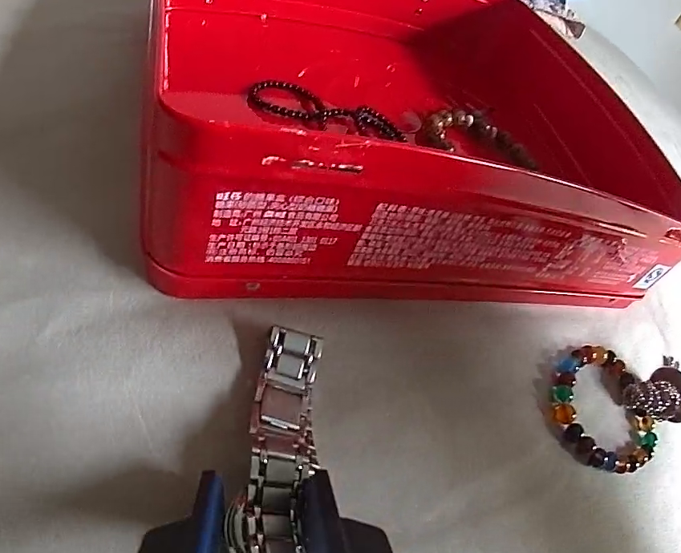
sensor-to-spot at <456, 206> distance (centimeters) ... 14.2
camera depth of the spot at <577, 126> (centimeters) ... 27.9
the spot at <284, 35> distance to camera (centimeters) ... 28.5
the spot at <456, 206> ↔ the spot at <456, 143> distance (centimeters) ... 13.2
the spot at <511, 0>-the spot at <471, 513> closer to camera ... spot at <471, 513>
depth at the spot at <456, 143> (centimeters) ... 26.0
